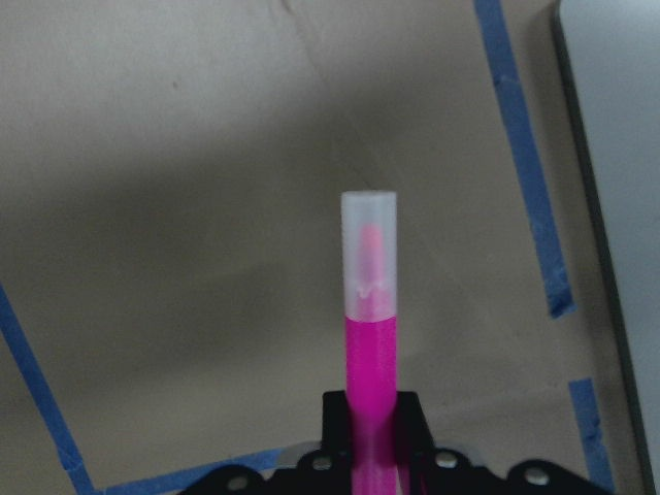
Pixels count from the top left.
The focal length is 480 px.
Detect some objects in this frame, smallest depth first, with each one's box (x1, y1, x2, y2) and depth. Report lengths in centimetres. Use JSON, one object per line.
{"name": "gray laptop", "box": [556, 0, 660, 493], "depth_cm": 17.5}
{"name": "blue tape", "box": [474, 0, 575, 319], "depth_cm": 18.5}
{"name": "blue tape", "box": [569, 378, 615, 493], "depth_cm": 20.9}
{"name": "blue tape", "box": [0, 286, 94, 495], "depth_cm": 23.3}

